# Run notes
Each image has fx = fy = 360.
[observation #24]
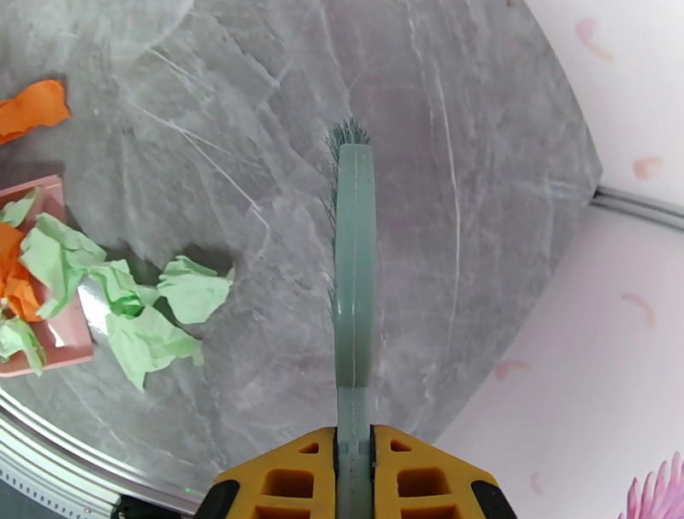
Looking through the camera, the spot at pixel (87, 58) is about 17 centimeters away.
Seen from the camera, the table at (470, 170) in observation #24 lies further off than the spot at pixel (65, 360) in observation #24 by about 14 centimeters.
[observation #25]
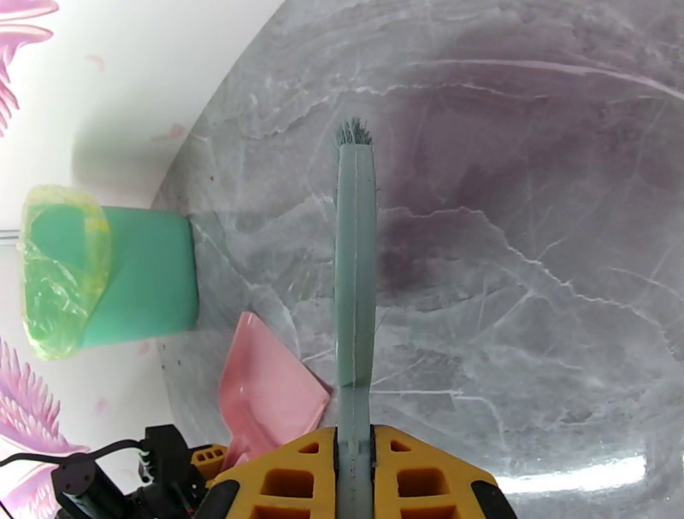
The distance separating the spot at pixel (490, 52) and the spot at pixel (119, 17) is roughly 38 centimeters.
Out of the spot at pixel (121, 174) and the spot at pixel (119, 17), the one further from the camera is the spot at pixel (121, 174).
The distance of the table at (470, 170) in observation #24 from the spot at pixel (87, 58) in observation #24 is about 36 centimeters.
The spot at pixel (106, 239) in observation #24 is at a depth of 22 centimeters.
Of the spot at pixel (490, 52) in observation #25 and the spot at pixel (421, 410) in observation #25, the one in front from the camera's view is the spot at pixel (490, 52) in observation #25.
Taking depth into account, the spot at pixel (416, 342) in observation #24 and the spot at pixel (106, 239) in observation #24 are 31 centimeters apart.
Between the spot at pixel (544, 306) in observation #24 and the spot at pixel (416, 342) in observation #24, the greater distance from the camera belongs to the spot at pixel (544, 306) in observation #24.
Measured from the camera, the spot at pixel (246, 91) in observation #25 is 37 centimeters away.
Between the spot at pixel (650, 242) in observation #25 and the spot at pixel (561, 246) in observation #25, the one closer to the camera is the spot at pixel (650, 242) in observation #25.
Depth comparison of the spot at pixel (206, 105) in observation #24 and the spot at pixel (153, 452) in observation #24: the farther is the spot at pixel (153, 452) in observation #24.
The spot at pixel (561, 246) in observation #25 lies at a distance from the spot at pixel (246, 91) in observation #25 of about 37 centimeters.
